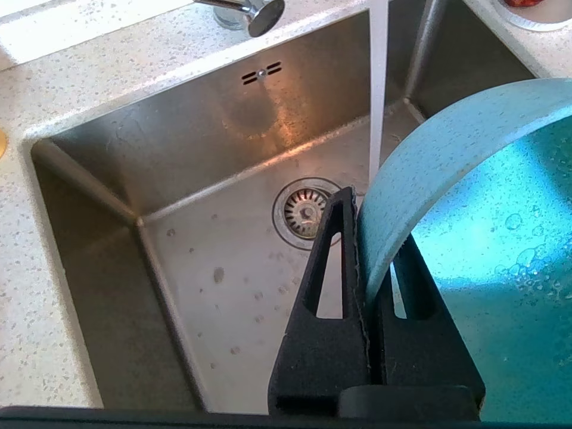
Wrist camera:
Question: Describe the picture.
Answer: A black gripper holds the rim of a wet blue container above a stainless steel sink set in a pale speckled counter, with water running from the tap.

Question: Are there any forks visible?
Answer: No, none visible.

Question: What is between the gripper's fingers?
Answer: The blue container's rim.

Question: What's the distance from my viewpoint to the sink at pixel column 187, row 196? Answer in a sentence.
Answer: Seen from the camera, the sink at pixel column 187, row 196 lies at a depth of 0.580m.

